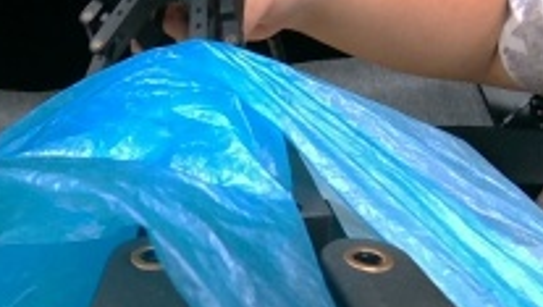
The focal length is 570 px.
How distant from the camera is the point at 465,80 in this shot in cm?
55.1

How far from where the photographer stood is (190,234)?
0.080 m

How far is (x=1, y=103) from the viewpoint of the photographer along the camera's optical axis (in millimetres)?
1679

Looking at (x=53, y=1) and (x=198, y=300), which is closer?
(x=198, y=300)

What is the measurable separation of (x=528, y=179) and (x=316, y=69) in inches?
46.45

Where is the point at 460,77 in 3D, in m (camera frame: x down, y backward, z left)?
(-0.069, -0.545, -0.167)

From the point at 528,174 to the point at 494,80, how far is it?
0.128m

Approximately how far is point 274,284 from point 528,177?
23.52 inches

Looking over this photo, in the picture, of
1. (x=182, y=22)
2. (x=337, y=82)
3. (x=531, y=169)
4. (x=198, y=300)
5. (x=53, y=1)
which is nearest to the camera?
(x=198, y=300)

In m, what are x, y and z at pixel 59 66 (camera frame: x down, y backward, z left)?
(-0.248, -1.554, 0.607)

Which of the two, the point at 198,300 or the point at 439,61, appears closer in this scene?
the point at 198,300

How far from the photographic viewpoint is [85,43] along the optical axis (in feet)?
4.867

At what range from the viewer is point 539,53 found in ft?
1.623

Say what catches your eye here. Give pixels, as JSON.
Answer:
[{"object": "bag", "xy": [190, 153]}]

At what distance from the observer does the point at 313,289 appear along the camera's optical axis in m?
0.077

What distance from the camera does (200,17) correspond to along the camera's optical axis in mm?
316

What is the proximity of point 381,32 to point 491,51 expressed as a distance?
0.113m

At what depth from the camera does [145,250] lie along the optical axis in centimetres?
8.0
